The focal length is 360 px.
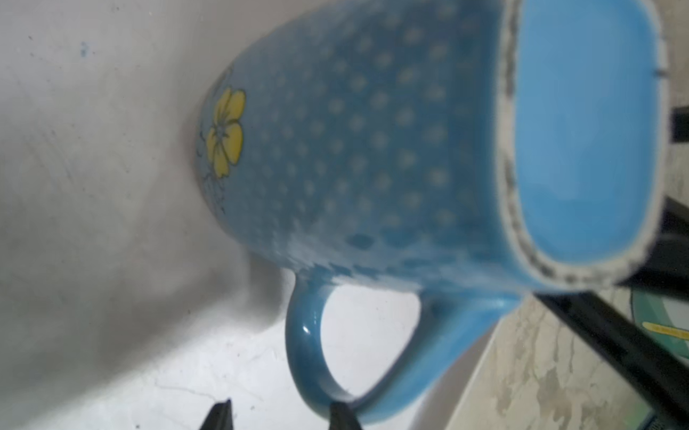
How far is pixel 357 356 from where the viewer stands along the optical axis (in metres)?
0.174

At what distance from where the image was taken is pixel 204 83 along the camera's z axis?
123mm

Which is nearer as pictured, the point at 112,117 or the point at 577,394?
the point at 112,117

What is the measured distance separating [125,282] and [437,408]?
0.536 feet

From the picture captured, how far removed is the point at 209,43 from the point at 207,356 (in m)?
0.110

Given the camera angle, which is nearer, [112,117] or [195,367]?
[112,117]

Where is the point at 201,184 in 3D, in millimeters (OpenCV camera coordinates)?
(-54, -11, 125)

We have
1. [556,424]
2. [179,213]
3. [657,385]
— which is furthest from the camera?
[556,424]

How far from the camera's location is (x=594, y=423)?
1.012ft

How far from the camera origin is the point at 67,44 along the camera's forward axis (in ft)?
0.317

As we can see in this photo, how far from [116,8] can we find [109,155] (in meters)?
0.046

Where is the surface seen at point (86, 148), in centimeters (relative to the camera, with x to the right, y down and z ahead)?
(-8.4, -2.0, 10.3)

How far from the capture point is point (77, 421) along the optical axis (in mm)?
109

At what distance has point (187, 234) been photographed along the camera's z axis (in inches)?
4.89

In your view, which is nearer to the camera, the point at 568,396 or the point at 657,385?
the point at 657,385

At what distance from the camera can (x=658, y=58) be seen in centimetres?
7.3

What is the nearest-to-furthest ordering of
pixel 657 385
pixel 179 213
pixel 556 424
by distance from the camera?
pixel 657 385 < pixel 179 213 < pixel 556 424

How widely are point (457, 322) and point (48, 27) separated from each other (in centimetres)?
13.6

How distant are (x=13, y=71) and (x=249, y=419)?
0.142 m

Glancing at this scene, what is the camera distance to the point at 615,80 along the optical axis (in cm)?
6.8

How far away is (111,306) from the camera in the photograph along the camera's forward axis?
11.1 centimetres

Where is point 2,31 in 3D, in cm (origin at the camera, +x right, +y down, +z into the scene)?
(-10.1, -5.1, 8.7)

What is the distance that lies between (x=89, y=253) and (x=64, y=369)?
0.115 ft
